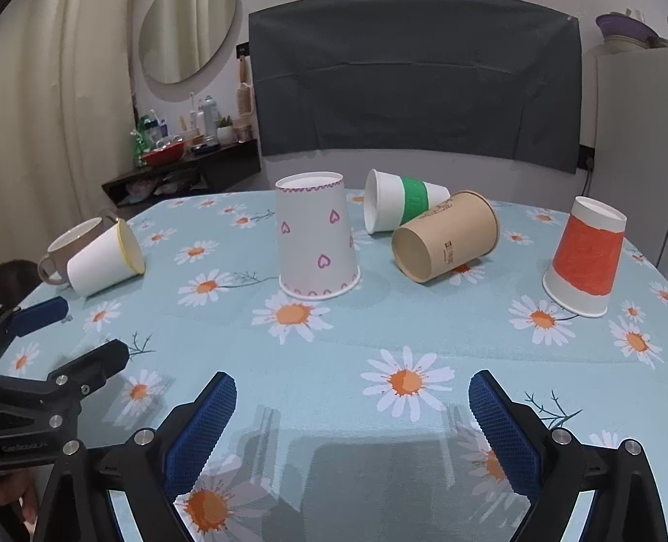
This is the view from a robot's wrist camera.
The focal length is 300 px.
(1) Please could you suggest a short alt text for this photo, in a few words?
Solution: Robot gripper facing cups on a floral tablecloth
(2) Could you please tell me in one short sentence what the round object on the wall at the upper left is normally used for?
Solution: It is a mirror, normally used for looking at one's reflection.
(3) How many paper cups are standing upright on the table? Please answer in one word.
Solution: Two
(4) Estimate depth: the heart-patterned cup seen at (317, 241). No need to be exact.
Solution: That's 22 cm.
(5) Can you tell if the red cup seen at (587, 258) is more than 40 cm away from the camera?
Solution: no
